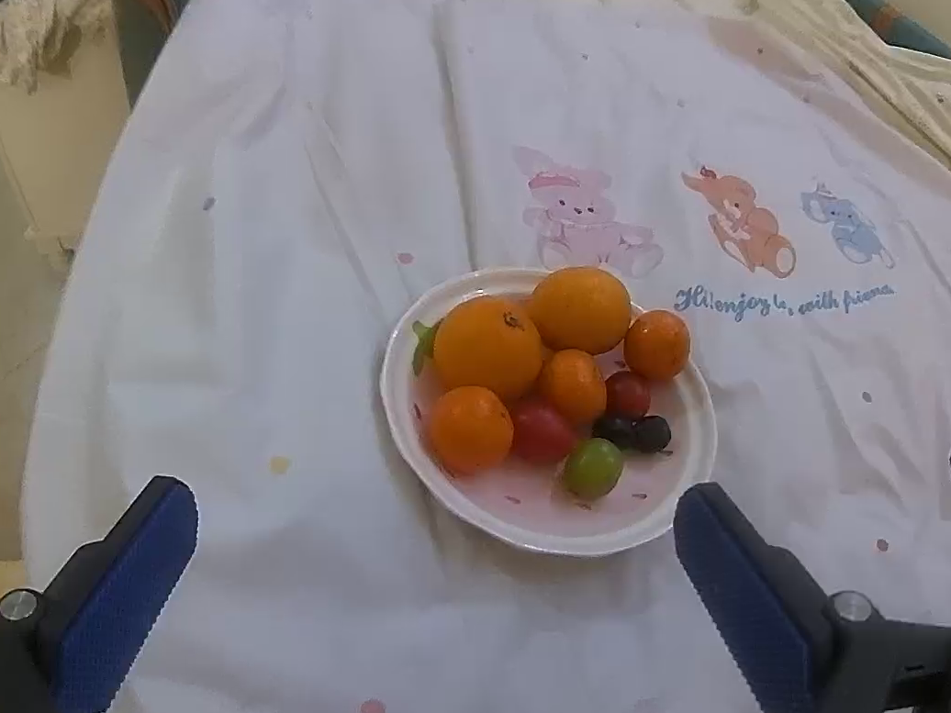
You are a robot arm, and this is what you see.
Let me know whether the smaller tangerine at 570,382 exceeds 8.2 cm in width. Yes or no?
No.
